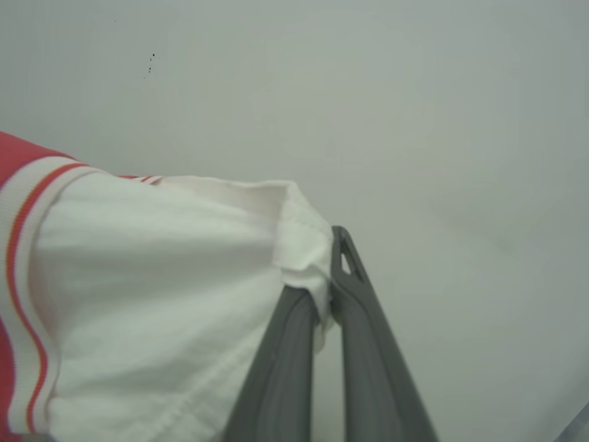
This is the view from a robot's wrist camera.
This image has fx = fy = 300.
Of the pair the point at (428, 72) and the point at (80, 110), the one farther out is the point at (80, 110).
The distance from the point at (428, 72) to the point at (80, 110) is 613 millimeters.
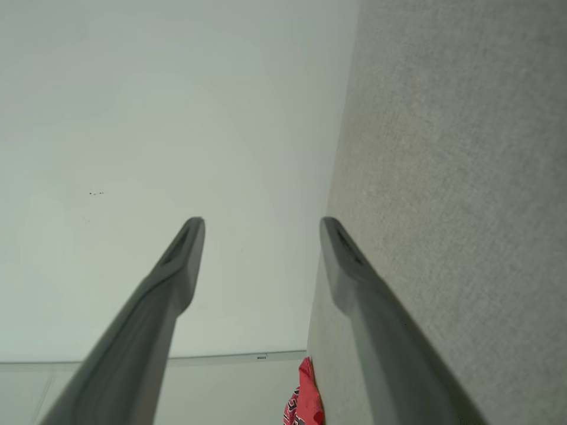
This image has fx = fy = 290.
Of the pair the point at (437, 305) and the point at (211, 93), the one farther out is the point at (211, 93).
The distance from the point at (500, 92) to the point at (545, 154) is 36 millimeters.
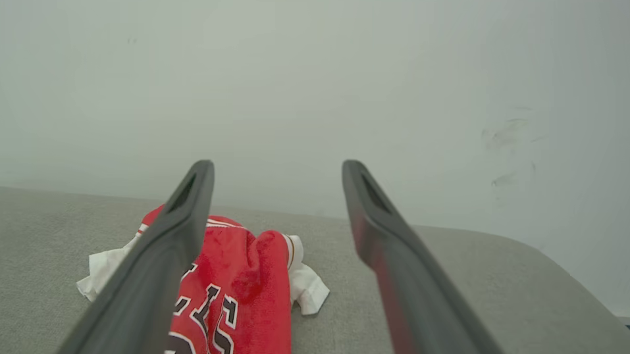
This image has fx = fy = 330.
Of the pair the point at (442, 29) and the point at (201, 176), the one farther out is the point at (442, 29).
The distance from the point at (60, 97) to the point at (330, 195) is 622 millimeters.
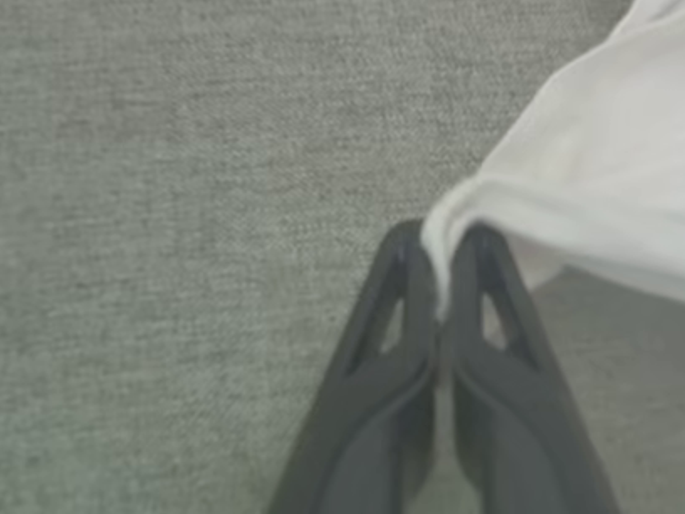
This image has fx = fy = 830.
The distance from the point at (366, 219) to the point at (131, 247) is 39 millimeters.
